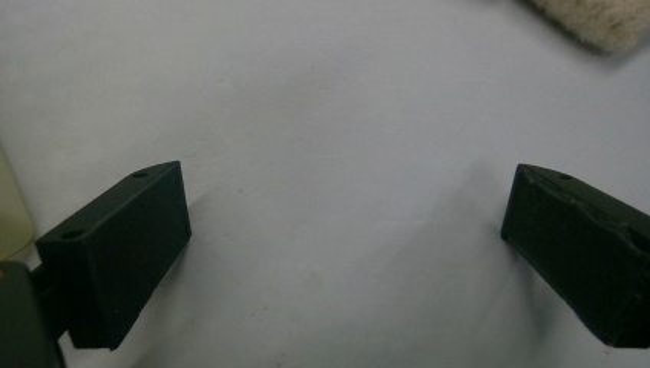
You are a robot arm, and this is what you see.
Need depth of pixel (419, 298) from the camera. around 3.6 inches
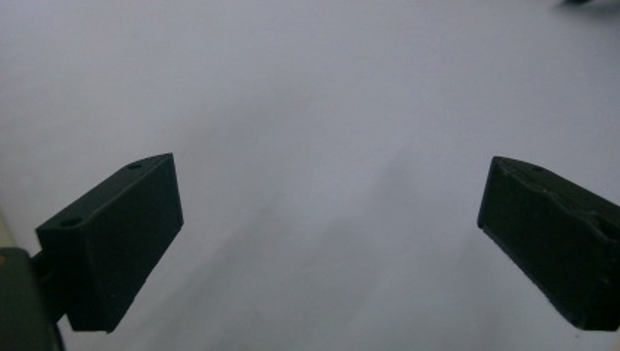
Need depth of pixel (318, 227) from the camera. around 5.3 inches
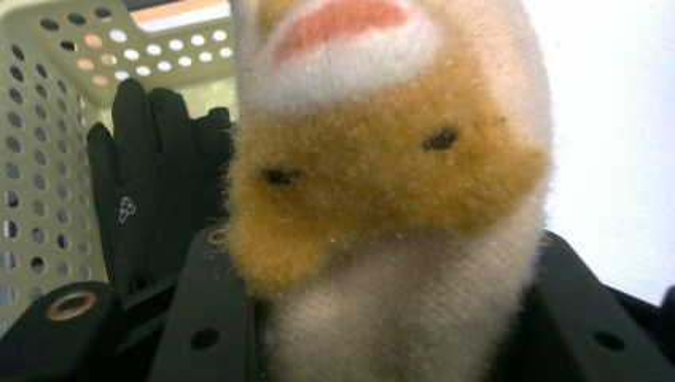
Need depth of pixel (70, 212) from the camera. around 7.8 inches
